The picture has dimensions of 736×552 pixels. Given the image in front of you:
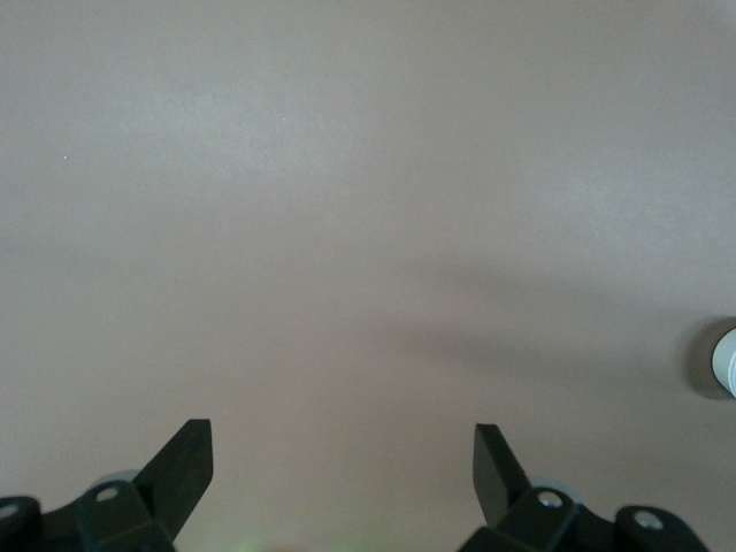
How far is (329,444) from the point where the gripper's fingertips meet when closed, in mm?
501

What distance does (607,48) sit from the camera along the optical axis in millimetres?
540

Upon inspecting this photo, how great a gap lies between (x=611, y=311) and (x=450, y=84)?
0.366 m

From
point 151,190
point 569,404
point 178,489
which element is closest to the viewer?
point 178,489

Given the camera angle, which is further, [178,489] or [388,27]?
[388,27]

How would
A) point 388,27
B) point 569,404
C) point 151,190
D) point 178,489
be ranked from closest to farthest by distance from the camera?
1. point 178,489
2. point 388,27
3. point 151,190
4. point 569,404

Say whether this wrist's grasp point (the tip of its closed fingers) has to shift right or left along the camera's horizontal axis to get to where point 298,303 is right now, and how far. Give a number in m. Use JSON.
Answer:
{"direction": "left", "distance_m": 0.088}

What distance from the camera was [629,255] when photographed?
0.585 meters

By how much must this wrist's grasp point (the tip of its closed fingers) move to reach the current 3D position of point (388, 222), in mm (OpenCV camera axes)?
(32, -138, 415)

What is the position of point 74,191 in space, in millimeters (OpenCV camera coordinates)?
(-386, -116, 573)

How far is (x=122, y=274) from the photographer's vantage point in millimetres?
592

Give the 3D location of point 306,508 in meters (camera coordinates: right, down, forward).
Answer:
(-0.096, 0.335, 0.652)

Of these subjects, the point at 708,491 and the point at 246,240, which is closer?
the point at 246,240

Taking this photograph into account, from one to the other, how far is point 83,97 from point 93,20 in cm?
9.1

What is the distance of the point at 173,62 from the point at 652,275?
0.674 m

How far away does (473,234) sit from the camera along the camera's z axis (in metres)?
0.581

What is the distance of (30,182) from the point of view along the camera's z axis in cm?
57.1

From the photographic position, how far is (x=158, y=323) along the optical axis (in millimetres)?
604

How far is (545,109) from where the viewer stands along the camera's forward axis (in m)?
0.553

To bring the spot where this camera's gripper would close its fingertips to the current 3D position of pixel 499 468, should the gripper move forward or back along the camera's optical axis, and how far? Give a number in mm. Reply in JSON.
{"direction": "back", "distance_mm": 44}

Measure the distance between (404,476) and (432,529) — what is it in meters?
0.097

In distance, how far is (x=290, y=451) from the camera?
0.635 metres

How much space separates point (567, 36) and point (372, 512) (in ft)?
2.263

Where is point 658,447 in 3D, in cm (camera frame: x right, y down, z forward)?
(40.9, 23.8, 62.9)

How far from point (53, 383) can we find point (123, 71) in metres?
0.433

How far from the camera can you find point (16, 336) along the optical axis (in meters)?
0.608

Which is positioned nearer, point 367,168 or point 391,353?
point 367,168
